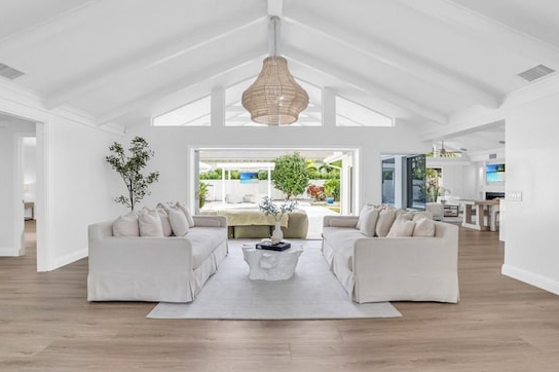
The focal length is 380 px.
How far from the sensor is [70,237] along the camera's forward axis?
5747mm

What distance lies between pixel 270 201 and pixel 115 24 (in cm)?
315

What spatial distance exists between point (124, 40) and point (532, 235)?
17.9ft

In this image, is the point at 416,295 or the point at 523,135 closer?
the point at 416,295

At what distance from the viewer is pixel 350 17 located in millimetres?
4668

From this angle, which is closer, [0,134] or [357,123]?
[0,134]

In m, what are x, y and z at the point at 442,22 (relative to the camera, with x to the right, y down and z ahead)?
(1.71, -1.72, 3.97)

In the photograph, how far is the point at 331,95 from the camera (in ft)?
26.3

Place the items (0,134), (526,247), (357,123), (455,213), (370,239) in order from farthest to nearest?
(455,213), (357,123), (0,134), (526,247), (370,239)

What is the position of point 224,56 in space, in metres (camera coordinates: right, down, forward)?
(-0.93, -2.19, 6.33)

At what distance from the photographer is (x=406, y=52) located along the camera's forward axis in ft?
16.5

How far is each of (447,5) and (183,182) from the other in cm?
592

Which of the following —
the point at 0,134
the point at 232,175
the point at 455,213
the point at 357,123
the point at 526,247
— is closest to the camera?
the point at 526,247

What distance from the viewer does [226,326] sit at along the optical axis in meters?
3.21

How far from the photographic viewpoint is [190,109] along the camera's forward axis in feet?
26.2

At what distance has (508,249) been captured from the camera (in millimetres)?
5079

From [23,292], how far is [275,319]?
114 inches

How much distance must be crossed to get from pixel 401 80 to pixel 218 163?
892 centimetres

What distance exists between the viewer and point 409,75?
5.88m

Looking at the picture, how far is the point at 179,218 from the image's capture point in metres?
5.08

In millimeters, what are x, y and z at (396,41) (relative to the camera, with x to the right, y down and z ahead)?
(1494, -1850, 4839)

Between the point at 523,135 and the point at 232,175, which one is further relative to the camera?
the point at 232,175

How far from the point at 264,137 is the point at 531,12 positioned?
524 cm
